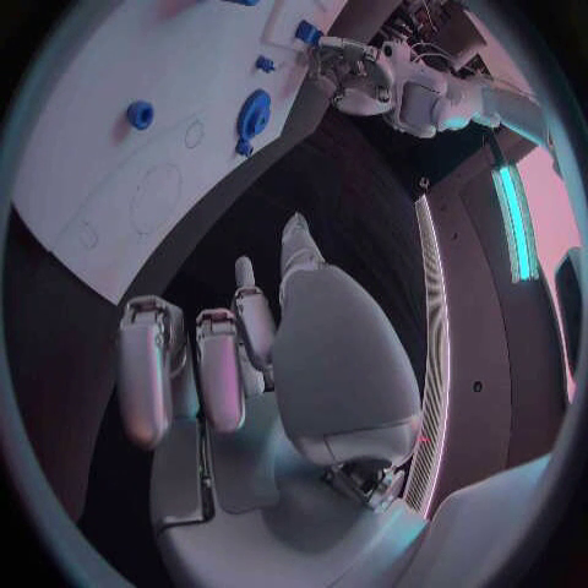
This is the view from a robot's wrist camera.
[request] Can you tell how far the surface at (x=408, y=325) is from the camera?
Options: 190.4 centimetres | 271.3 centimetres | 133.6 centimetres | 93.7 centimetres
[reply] 93.7 centimetres
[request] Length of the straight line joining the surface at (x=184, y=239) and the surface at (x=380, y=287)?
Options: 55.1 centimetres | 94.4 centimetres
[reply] 94.4 centimetres
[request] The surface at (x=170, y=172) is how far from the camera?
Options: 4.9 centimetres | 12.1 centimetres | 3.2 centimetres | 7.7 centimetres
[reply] 12.1 centimetres
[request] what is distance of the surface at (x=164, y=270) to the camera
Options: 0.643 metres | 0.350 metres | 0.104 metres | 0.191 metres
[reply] 0.191 metres
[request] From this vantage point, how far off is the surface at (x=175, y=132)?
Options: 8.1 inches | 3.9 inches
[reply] 3.9 inches
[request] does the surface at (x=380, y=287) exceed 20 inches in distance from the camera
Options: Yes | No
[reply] Yes
